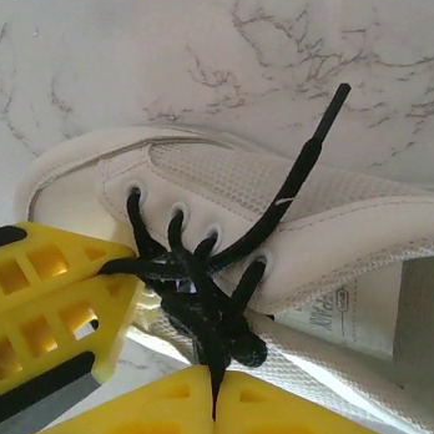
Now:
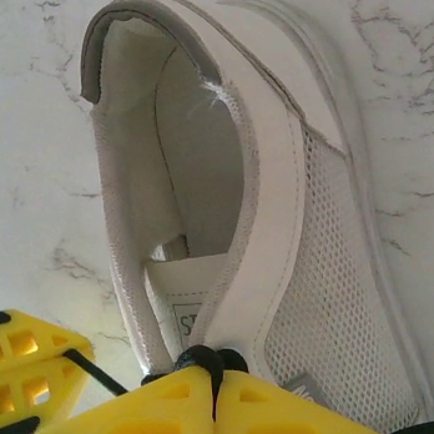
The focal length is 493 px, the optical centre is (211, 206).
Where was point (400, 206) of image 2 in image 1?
hidden
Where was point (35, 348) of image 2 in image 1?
moved
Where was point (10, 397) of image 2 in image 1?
moved
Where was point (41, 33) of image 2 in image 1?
out of view
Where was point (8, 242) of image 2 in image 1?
out of view
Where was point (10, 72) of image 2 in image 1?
out of view
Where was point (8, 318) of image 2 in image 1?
moved
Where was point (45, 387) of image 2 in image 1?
moved
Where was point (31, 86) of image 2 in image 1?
out of view
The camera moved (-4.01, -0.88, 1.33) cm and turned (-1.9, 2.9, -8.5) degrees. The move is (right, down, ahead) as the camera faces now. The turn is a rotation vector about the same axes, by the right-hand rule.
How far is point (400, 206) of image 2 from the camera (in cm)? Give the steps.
Match in image 1: hidden, so can't triangulate
Estimated depth ≈ 17.5 cm
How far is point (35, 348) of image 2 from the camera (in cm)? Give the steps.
Match in image 1: it moved, so can't triangulate
Estimated depth ≈ 19.6 cm
